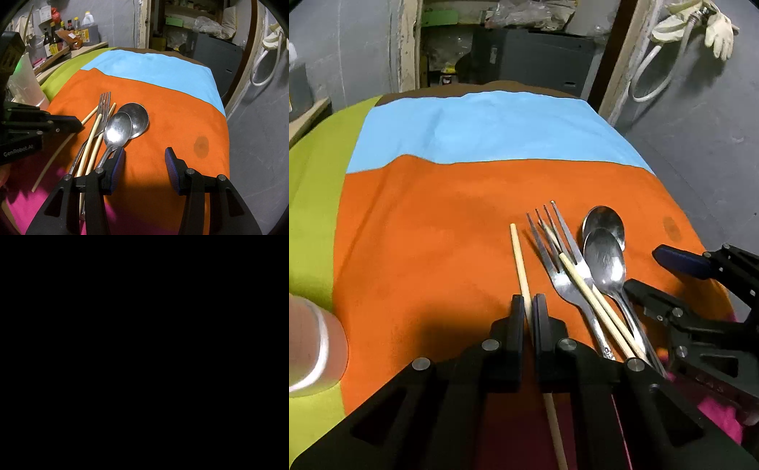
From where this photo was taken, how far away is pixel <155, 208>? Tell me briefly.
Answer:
Pixel <155, 208> sits about 0.082 metres away.
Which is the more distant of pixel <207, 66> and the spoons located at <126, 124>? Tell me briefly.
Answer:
That would be pixel <207, 66>.
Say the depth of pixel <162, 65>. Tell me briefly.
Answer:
About 0.251 metres from the camera.
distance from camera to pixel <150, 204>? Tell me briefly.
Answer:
About 0.085 metres.
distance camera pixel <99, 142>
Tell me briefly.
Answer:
It's roughly 0.123 metres from the lens.
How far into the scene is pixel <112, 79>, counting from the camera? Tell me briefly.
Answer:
Roughly 0.210 metres.
